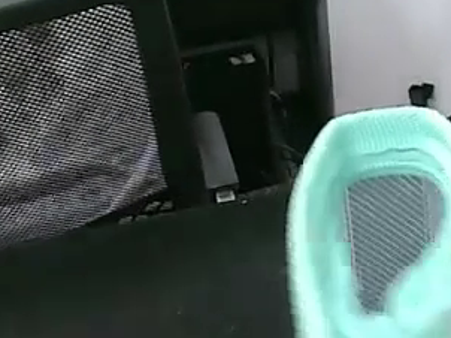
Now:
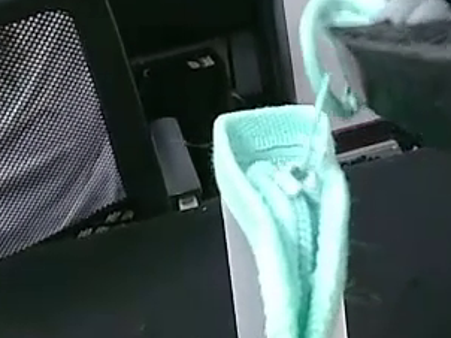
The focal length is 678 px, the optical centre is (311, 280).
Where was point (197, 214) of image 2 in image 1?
[233, 207]
